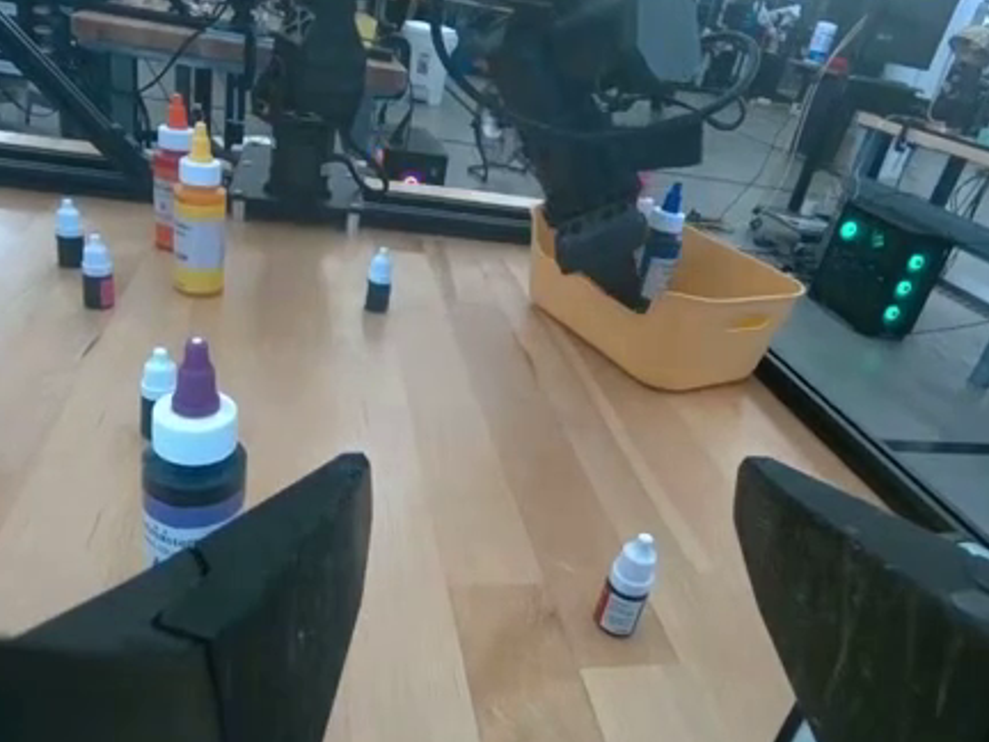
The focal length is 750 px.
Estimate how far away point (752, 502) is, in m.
0.10
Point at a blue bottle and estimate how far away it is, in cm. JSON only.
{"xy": [667, 218], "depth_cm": 57.8}
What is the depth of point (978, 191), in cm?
318.4
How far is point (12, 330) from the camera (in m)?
0.44
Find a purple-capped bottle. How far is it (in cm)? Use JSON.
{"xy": [193, 472], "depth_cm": 24.0}
